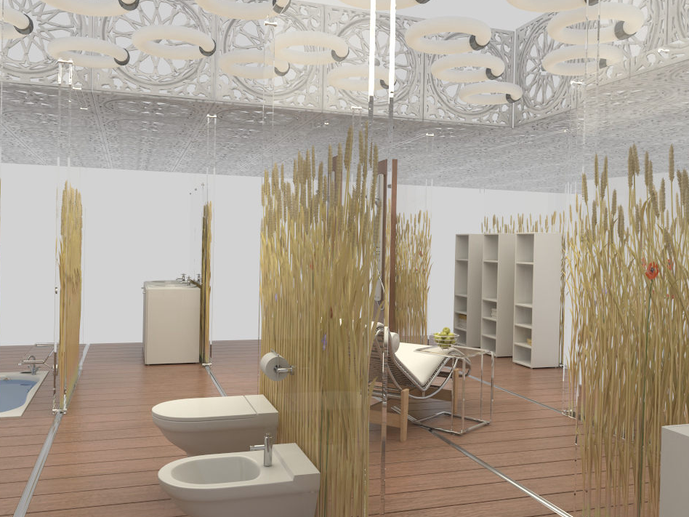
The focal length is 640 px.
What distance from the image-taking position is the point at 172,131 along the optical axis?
8.79m

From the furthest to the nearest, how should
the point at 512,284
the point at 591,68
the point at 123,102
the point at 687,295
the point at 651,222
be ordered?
the point at 512,284
the point at 123,102
the point at 591,68
the point at 651,222
the point at 687,295

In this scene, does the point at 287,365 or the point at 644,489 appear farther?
the point at 287,365

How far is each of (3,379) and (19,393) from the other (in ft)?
2.19

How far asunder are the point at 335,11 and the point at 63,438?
10.6ft

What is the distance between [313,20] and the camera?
2.77m

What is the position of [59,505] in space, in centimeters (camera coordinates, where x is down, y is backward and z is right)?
(119, -311, -137)

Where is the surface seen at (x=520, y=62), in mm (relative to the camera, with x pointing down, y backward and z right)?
(-2429, -7977, 2172)

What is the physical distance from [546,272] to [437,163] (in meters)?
4.97

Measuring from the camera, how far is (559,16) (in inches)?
193

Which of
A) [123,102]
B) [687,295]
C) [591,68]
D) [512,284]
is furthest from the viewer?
[512,284]

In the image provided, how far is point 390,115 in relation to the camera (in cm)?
214

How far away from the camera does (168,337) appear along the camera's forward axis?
6.72 meters

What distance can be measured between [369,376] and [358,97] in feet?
3.18

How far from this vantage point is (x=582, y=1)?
448 cm

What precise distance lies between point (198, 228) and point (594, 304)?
16.6 ft

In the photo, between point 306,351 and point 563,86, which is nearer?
point 306,351

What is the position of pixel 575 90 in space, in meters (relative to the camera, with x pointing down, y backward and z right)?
(-1.29, -4.96, 1.77)

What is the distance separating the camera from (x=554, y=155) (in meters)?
7.19

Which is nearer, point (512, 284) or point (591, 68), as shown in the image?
point (591, 68)

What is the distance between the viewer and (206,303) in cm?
671

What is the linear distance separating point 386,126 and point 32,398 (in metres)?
4.33

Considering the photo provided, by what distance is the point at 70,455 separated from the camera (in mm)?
3836
